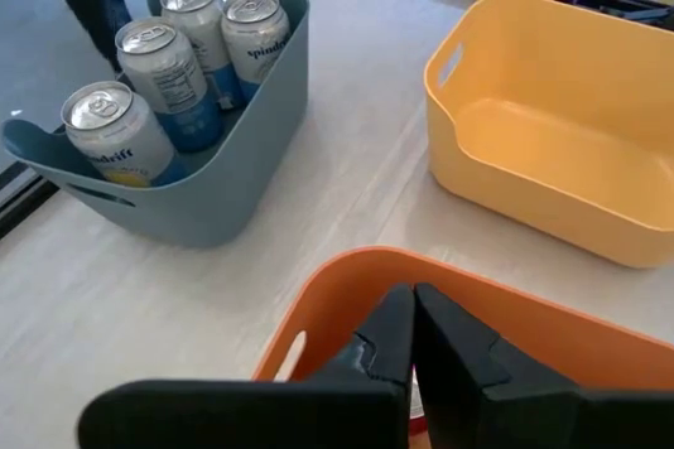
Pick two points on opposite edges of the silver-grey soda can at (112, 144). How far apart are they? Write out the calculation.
True size: about 6.0 cm
Edges: (89, 159), (154, 118)
Apparent size = sqrt((154 - 89)^2 + (159 - 118)^2) = 77 px
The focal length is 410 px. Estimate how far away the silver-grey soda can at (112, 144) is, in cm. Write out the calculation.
Distance from the camera = focal length * true size / apparent size = 410 * 6.0 / 77 = 31.9 cm
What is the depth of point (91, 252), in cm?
40.2
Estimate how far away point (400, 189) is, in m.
0.435
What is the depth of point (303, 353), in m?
0.265
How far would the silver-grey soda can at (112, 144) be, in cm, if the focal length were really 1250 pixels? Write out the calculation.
Distance from the camera = focal length * true size / apparent size = 1250 * 6.0 / 77 = 97.4 cm
